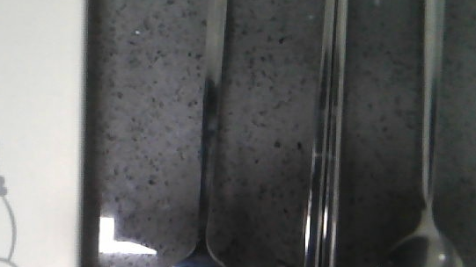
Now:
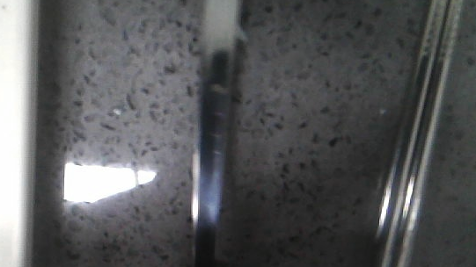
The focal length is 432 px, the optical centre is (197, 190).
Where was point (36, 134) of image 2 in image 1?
[85, 50]
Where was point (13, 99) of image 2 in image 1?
[70, 28]
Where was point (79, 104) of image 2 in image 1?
[113, 28]
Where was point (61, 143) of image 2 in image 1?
[101, 56]
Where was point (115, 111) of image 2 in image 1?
[136, 31]
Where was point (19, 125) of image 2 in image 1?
[74, 45]
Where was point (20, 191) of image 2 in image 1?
[75, 89]
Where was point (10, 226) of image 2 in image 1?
[69, 116]
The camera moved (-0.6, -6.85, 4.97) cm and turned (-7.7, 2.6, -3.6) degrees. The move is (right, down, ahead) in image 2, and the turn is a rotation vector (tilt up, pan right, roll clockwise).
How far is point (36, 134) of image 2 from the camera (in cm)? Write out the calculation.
Same point in image 1: (85, 50)
Lens distortion: small
With the camera's turn undone = (85, 50) rotated by (7.7, -2.6, 3.6) degrees = (68, -28)
Disparity in y = -28 - 134 = -162 px
Pixels from centre = -28 - 190 = -218 px
Depth = (focal length × move down - pixels from centre × move ahead) / disparity = (432 × (-6.85) - (-218) × 4.97) / (-162) = (-2959.2 - (-1083.46)) / (-162) = -1875.74 / (-162) = 11.6 cm
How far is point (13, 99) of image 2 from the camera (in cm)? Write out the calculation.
Same point in image 1: (70, 28)
Lens distortion: small
With the camera's turn undone = (70, 28) rotated by (7.7, -2.6, 3.6) degrees = (53, -54)
Disparity in y = -54 - 99 = -153 px
Pixels from centre = -54 - 190 = -244 px
Depth = (focal length × move down - pixels from centre × move ahead) / disparity = (432 × (-6.85) - (-244) × 4.97) / (-153) = (-2959.2 - (-1212.68)) / (-153) = -1746.52 / (-153) = 11.4 cm
